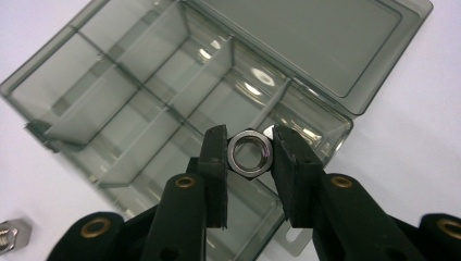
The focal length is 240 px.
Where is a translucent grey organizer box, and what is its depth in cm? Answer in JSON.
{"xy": [159, 69], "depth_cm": 19.9}
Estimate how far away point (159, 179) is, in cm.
17.8
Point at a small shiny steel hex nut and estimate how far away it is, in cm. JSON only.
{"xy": [14, 228], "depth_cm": 16.9}
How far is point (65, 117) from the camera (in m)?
0.150
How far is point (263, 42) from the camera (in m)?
0.196
